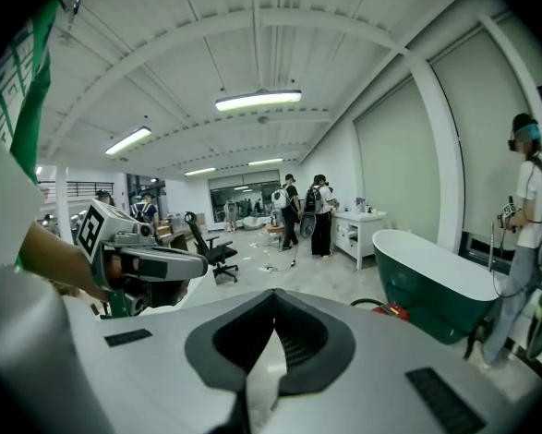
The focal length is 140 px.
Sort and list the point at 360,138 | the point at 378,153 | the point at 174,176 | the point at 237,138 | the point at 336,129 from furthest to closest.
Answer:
the point at 174,176 → the point at 237,138 → the point at 336,129 → the point at 360,138 → the point at 378,153

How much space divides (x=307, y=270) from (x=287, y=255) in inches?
29.39

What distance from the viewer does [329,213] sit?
2.342 meters

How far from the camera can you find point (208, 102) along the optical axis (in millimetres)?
1873

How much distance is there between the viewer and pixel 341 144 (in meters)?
2.658

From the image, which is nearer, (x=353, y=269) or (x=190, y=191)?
(x=353, y=269)

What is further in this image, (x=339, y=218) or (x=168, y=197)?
(x=168, y=197)

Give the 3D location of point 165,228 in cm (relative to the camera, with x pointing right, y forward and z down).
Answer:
(-210.2, 242.0, 21.6)

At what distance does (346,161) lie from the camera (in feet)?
8.470

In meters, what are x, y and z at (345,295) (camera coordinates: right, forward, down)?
(0.859, 1.353, 0.908)

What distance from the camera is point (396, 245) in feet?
3.989

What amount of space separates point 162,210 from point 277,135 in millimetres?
5415

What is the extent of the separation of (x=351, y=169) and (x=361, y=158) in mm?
294

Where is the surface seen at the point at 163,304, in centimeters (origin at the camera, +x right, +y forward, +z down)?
(-16.0, 15.7, 12.8)

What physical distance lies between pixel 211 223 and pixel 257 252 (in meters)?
2.885

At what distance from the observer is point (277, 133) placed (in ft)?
11.411

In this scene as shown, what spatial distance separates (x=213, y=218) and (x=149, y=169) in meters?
3.055

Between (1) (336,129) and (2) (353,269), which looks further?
(1) (336,129)

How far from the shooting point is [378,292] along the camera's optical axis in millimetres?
1253

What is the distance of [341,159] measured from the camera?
9.133ft

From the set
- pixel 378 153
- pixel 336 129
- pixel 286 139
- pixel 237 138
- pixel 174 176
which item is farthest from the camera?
pixel 174 176

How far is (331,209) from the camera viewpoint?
92.31 inches

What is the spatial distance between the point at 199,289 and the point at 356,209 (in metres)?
2.533
